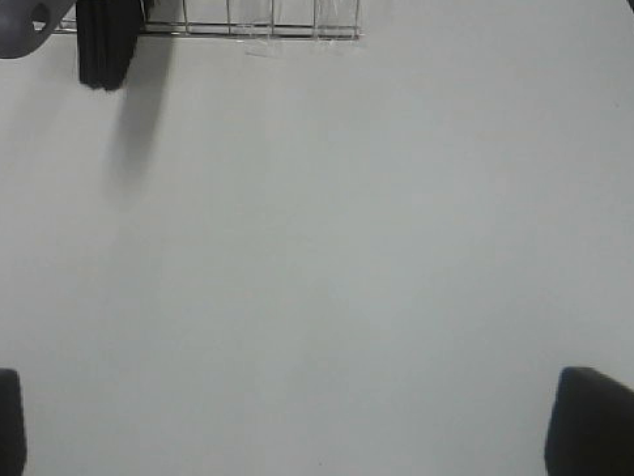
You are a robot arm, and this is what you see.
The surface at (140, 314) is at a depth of 391 millimetres.
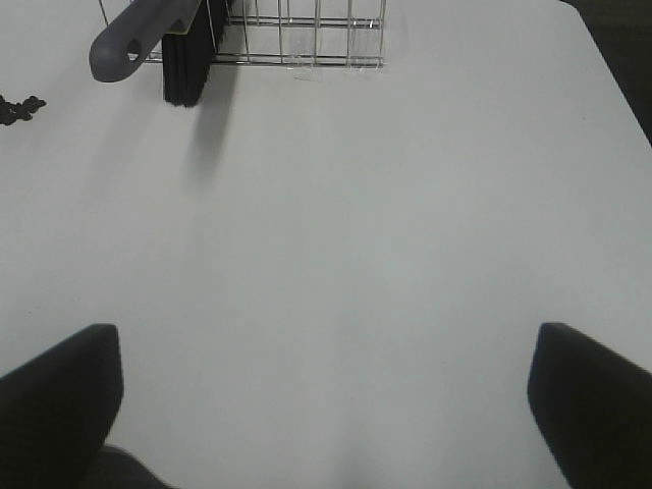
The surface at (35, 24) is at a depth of 602 millimetres.
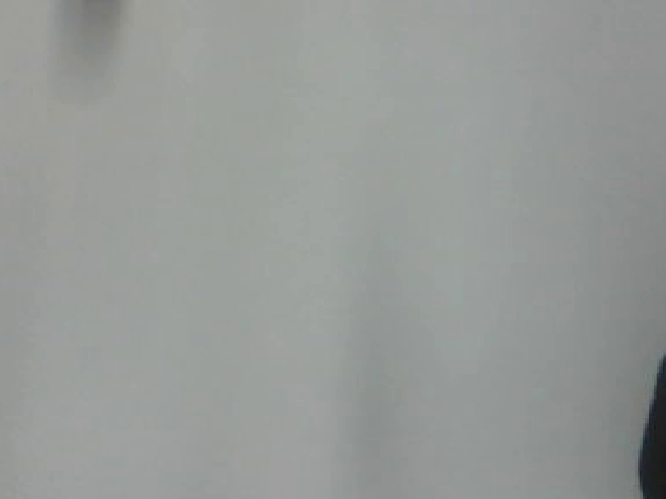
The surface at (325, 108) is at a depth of 401 millimetres.
